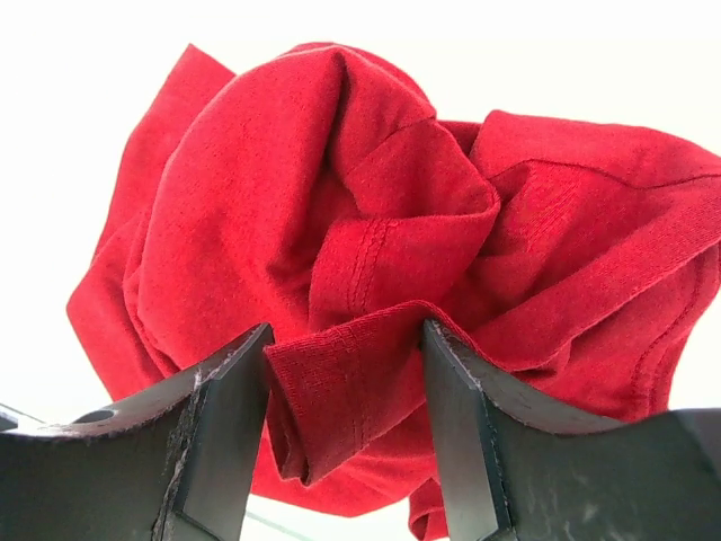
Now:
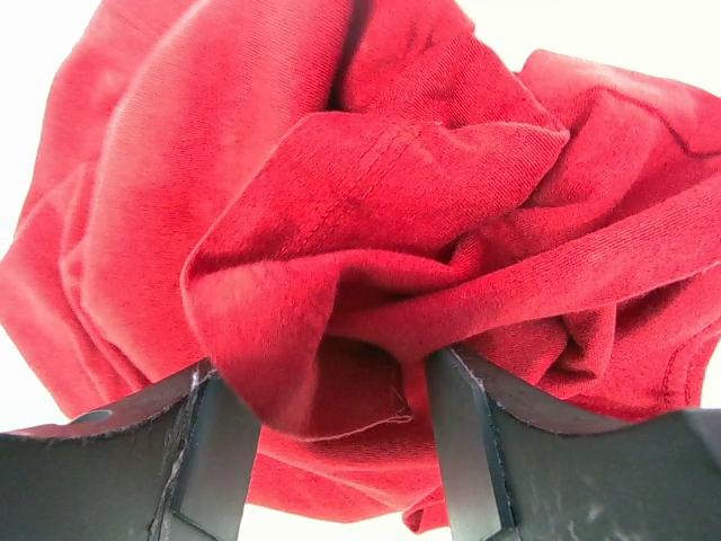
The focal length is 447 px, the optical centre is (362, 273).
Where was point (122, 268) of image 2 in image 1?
[168, 282]
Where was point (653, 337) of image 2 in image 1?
[612, 344]
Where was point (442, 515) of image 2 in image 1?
[446, 524]
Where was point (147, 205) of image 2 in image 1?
[187, 233]
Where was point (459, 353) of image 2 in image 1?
on the gripper
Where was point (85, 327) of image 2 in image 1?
[140, 337]
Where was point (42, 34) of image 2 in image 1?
[122, 108]
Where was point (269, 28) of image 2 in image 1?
[277, 100]
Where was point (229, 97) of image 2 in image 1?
[249, 150]
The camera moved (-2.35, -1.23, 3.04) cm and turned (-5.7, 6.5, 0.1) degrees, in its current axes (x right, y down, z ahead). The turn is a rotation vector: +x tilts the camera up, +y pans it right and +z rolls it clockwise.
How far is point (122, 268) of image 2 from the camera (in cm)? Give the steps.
In image 1: (168, 282)
Lens distortion: small
Corrected for the turn = (168, 282) rotated by (5.7, -6.5, -0.1) degrees = (104, 237)
Disparity in y = 237 - 268 = -31 px
Pixels from centre = 237 - 273 = -36 px
Depth = (focal length * move down - pixels from centre * move ahead) / disparity = (447 * (-1.23) - (-36) * 3.04) / (-31) = (-549.81 - (-109.44)) / (-31) = -440.37 / (-31) = 14.2 cm
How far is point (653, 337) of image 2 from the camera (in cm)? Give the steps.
In image 1: (612, 344)
Lens distortion: small
Corrected for the turn = (612, 344) rotated by (5.7, -6.5, -0.1) degrees = (547, 296)
Disparity in x = 547 - 653 = -106 px
Pixels from centre = 547 - 362 = 185 px
Depth = (focal length * move right - pixels from centre * move ahead) / disparity = (447 * (-2.35) - 185 * 3.04) / (-106) = (-1050.45 - 562.4) / (-106) = -1612.85 / (-106) = 15.2 cm
